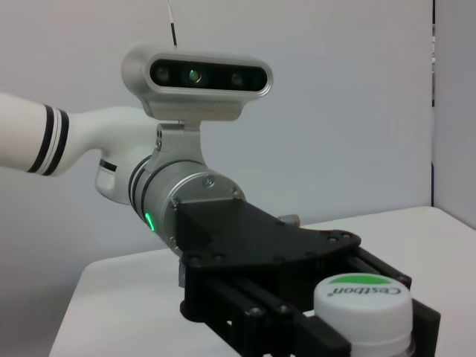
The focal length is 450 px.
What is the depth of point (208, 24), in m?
0.663
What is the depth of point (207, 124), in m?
0.710
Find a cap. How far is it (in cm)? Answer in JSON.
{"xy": [367, 308], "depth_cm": 14.3}
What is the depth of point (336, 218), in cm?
79.3
